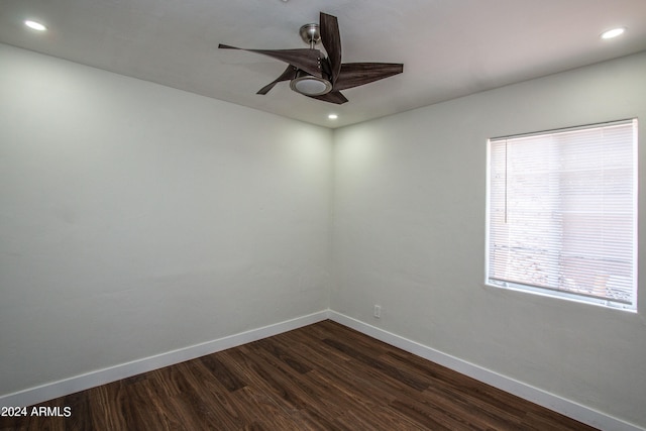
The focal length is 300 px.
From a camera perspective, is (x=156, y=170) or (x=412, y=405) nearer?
(x=412, y=405)

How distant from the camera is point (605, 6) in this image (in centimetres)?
162

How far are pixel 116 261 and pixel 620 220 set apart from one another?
154 inches

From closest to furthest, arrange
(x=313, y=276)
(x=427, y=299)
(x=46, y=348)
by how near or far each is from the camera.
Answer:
(x=46, y=348) < (x=427, y=299) < (x=313, y=276)

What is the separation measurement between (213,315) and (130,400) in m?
0.97

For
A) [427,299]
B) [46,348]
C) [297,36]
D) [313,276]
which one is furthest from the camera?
[313,276]

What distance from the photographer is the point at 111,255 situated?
8.48 ft

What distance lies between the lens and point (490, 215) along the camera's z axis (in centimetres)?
277

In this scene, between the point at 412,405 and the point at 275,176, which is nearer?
the point at 412,405

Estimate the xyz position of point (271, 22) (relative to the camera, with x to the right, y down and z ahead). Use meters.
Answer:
(-0.31, -1.16, 1.82)

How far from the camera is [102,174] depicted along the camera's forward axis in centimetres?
254

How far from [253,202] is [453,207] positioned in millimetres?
2134

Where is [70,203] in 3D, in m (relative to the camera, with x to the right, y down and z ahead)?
(-2.02, -0.10, 2.41)

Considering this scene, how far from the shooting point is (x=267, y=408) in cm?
231

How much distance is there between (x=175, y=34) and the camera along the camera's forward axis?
6.51 ft

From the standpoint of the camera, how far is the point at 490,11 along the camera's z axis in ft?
5.52

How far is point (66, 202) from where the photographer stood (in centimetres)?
240

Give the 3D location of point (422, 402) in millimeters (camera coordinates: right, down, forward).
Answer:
(795, 1493, 2416)

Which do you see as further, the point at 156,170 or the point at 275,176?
the point at 275,176

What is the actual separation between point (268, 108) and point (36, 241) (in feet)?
7.80

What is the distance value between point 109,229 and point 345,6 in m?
2.49

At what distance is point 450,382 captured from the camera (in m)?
2.71

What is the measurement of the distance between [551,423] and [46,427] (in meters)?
3.54
